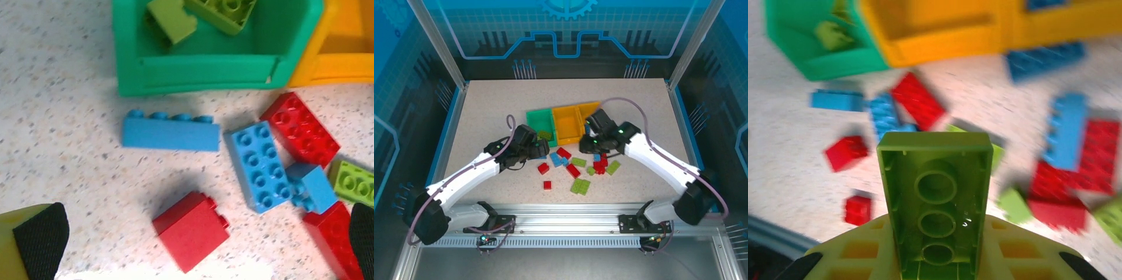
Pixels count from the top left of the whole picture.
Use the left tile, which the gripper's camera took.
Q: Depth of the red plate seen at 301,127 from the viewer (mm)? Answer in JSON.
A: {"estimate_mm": 235}
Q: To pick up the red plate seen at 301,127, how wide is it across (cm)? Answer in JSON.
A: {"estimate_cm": 3.4}
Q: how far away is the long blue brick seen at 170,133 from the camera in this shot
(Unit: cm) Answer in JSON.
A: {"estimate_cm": 19.1}
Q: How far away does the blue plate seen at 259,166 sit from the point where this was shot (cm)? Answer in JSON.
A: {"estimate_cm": 21.9}
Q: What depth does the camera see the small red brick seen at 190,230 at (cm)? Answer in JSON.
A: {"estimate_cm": 19.1}
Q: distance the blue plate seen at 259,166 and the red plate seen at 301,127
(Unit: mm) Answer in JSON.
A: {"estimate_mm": 48}
